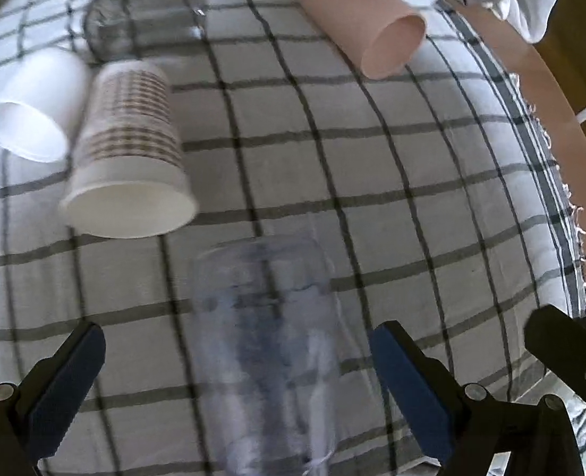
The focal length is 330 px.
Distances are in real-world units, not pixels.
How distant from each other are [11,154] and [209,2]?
22.7 cm

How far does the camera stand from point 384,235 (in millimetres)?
220

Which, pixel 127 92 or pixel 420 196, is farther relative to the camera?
pixel 420 196

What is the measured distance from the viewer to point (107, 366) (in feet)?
0.544

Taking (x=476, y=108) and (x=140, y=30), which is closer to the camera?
(x=140, y=30)

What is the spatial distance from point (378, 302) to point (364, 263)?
0.028 meters

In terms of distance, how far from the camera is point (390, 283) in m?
0.213

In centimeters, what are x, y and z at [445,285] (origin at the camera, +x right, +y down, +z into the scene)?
(11.4, 3.4, 22.1)

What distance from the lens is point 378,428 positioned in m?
0.189

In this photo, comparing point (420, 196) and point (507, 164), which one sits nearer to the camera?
point (420, 196)

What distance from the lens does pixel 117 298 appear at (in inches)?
6.96

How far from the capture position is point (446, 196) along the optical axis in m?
0.239

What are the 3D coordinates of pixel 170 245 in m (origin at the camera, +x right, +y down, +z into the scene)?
(-0.075, 0.005, 0.191)

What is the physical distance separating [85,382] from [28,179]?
18.5cm

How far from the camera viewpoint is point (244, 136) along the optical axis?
217 millimetres

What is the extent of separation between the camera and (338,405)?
0.188 m

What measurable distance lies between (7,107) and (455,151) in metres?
0.342

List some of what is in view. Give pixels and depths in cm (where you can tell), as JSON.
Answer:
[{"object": "checked tablecloth", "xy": [348, 167], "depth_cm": 22.7}, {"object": "checked paper cup", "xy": [128, 151], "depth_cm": 13.3}, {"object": "clear plastic measuring cup", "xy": [269, 364]}, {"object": "white cup", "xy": [37, 109], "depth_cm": 13.3}, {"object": "pink cup", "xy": [358, 19], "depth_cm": 20.1}, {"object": "dark glass", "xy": [147, 13]}]
